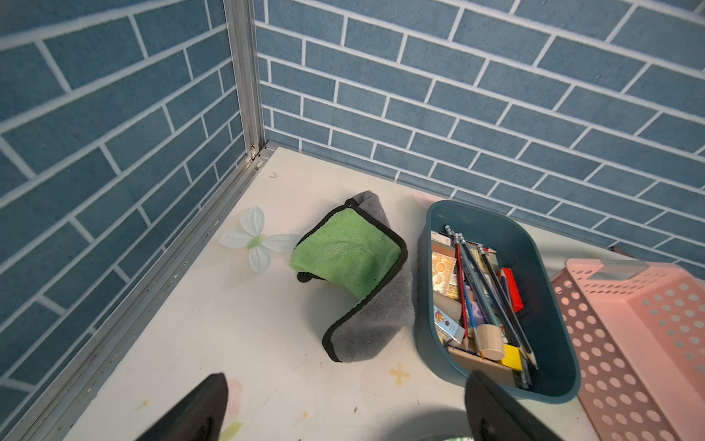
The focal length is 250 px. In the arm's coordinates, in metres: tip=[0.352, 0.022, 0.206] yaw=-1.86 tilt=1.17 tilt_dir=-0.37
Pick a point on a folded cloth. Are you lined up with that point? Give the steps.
Folded cloth: pixel (354, 268)
Where the gripper would land if lowered straight down: (307, 424)
Gap right in the image ≈ 0.042 m
Gap up in the image ≈ 0.148 m
Image right, in the arm's axes = (cos(yaw), sin(yaw)) = (cos(-1.86), sin(-1.86)) = (-0.285, -0.958)
Image up, in the arm's axes = (-sin(yaw), cos(yaw)) = (0.958, -0.285)
Move = gap right * image right + gap up * image up = 0.042 * (-0.285, -0.958) + 0.148 * (0.958, -0.285) = (0.130, -0.082) m
Target = tip + move = (0.352, 0.022) + (0.130, -0.082) = (0.482, -0.060) m
Length of the move = sqrt(0.130^2 + (-0.082)^2) = 0.154 m
Lined up (within 0.02 m)? 0.154 >= 0.02, so no
